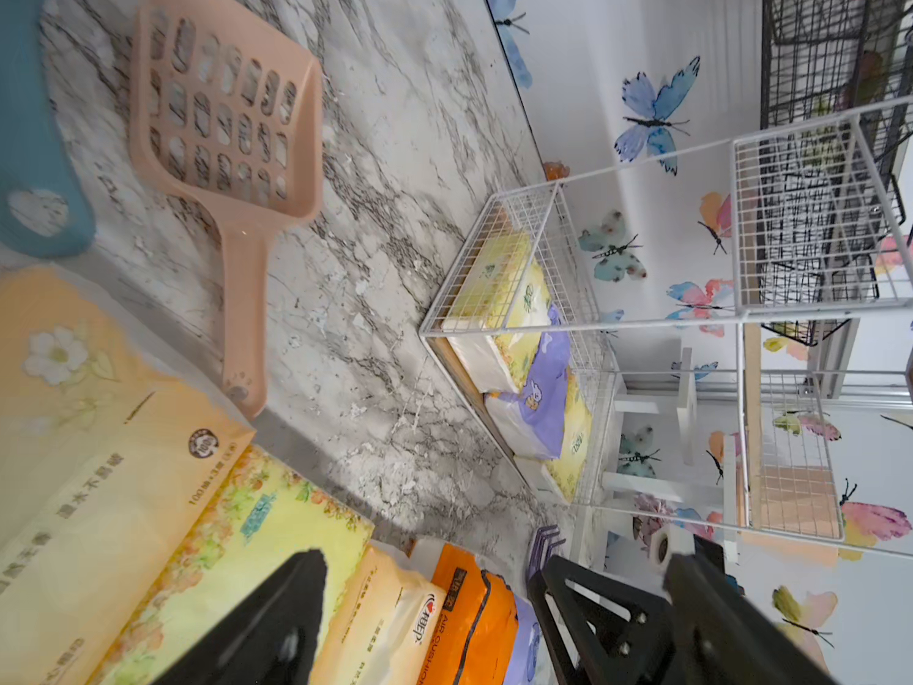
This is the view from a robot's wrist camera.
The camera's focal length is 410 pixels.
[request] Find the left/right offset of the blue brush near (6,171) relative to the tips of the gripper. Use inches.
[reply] About 7.1in to the left, I think.
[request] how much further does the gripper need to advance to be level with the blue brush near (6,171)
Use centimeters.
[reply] About 10.1cm, forward only.
